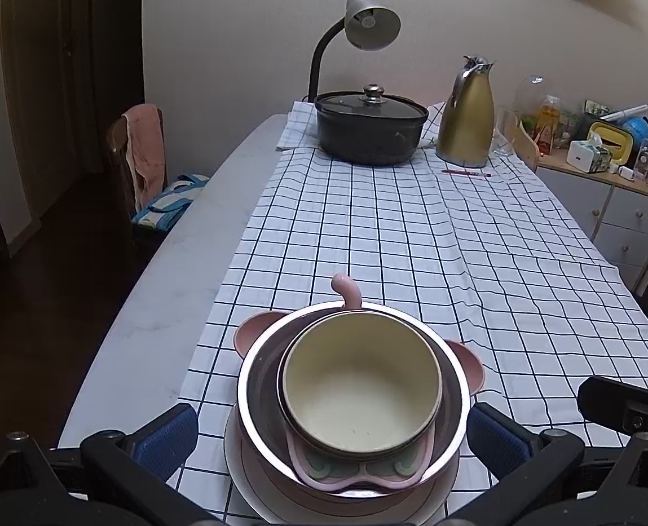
* **checked tablecloth (x, y):** 423,246
* **depth reading for the surface at 441,493:** 0.302m
* **true distance the surface at 393,200 to the black lidded pot at 369,125:** 0.191m
